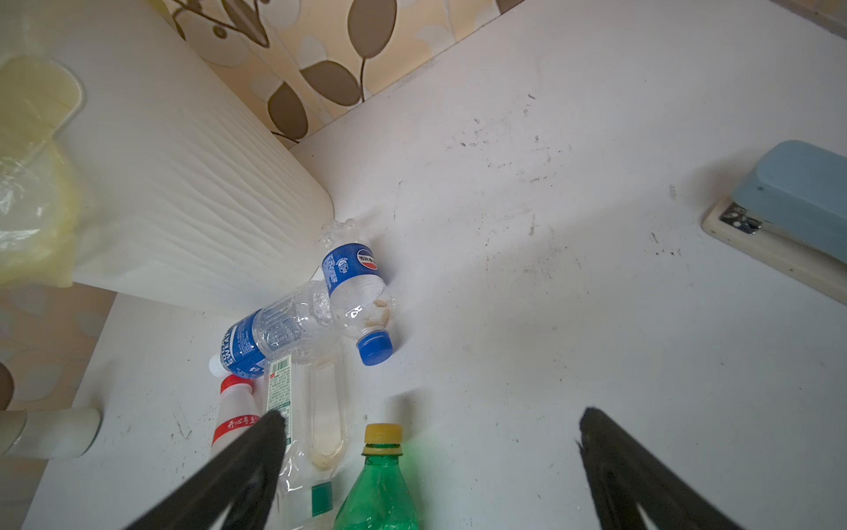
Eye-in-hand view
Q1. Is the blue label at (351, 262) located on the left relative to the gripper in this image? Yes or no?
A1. yes

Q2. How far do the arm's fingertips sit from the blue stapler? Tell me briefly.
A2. Estimated at 9.4 inches.

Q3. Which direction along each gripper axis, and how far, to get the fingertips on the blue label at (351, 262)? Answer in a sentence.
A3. The fingertips will meet the blue label at (351, 262) after a gripper-frame move of 3.3 inches to the left, 2.0 inches down and 8.2 inches forward.

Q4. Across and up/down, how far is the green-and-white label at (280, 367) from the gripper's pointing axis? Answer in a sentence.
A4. Shift 5.7 inches to the left and 4.8 inches down.

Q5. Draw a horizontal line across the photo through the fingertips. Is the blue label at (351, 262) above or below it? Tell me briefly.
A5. The blue label at (351, 262) appears above the fingertips in the photo.

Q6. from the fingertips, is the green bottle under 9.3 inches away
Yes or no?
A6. yes

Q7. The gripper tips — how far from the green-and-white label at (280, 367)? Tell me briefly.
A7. 9.4 inches away.

